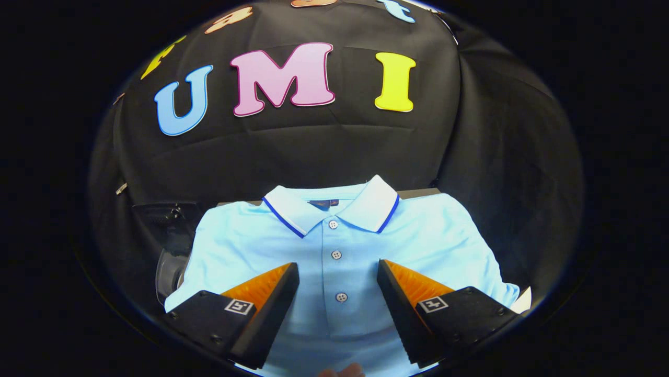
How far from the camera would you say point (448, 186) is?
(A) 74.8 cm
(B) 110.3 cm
A
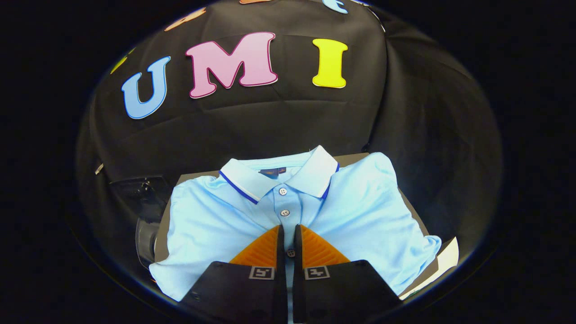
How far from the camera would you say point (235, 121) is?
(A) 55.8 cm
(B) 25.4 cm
A
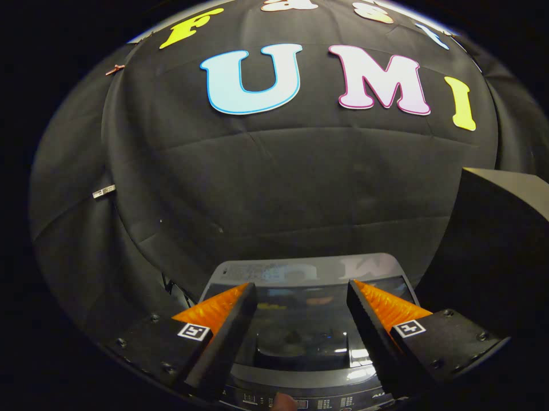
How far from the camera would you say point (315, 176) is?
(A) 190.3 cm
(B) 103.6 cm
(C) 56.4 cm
C
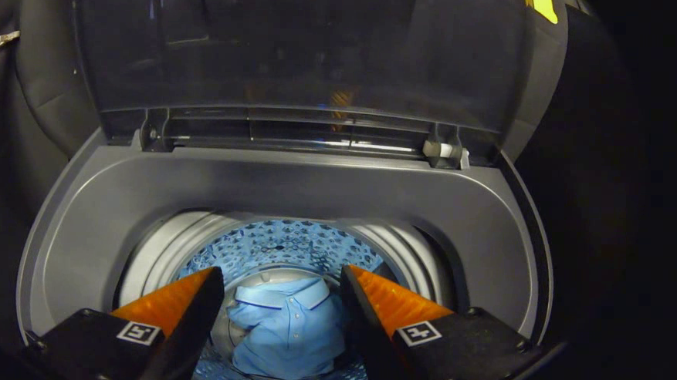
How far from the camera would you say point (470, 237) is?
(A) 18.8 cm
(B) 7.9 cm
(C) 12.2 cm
A
